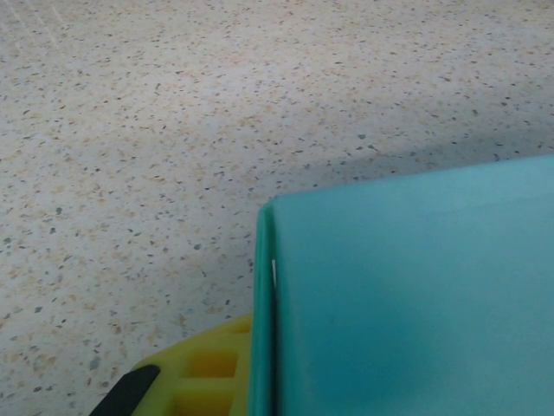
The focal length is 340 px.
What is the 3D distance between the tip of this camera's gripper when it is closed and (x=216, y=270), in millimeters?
68

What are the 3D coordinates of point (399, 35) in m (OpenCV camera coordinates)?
(0.090, -0.126, 0.244)

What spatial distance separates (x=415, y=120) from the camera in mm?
199

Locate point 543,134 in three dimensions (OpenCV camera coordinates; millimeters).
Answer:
(151, -41, 189)

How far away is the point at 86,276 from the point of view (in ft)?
0.512

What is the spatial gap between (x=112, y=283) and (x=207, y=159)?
0.081 meters

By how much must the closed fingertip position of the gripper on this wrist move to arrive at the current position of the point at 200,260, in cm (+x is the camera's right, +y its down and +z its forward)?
(-3.7, -1.0, 6.5)

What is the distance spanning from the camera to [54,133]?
0.206 m

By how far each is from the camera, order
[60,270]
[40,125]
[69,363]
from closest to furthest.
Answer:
[69,363], [60,270], [40,125]

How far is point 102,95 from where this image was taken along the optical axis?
22.3 cm

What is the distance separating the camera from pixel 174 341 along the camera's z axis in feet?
0.455

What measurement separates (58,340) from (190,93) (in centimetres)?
15.7

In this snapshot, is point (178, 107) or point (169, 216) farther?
point (178, 107)

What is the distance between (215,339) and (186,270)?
8.6 centimetres

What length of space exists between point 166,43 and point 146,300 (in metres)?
0.195

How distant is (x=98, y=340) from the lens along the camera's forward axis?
14.0 centimetres

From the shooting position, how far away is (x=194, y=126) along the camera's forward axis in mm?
204

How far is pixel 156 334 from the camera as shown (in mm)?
141

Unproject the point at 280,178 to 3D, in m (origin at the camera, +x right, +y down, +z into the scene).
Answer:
(0.002, -0.015, 0.180)

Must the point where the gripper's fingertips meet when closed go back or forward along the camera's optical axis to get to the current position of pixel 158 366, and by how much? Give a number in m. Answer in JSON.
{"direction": "back", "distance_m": 0.030}

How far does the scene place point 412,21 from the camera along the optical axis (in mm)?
254

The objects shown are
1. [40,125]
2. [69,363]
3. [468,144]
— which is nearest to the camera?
[69,363]

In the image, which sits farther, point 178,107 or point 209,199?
point 178,107

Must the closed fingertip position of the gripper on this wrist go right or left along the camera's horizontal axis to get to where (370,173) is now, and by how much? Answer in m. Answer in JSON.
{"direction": "right", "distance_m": 0.049}

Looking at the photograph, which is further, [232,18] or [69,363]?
[232,18]

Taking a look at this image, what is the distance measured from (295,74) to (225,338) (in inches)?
7.60

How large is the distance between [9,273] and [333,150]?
0.174 m
